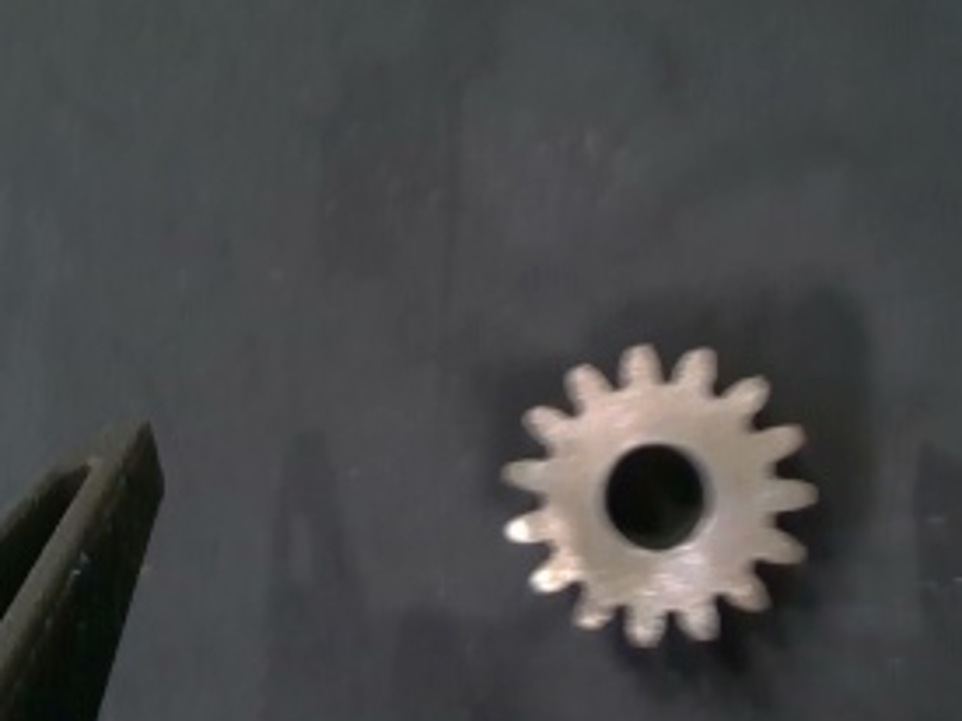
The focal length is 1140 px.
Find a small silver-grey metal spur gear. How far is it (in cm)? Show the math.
Position in the image: (659, 488)
Edge pixels: (545, 502), (814, 486)
Span in the image = √((814 − 545)² + (502 − 486)²) = 269 px
True span ≈ 3.7 cm
Distance = focal length × true span / span in the image = 1140 × 3.7 / 269 = 15.7 cm
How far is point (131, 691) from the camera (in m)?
0.196
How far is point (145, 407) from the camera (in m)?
0.189
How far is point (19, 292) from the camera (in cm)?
18.9
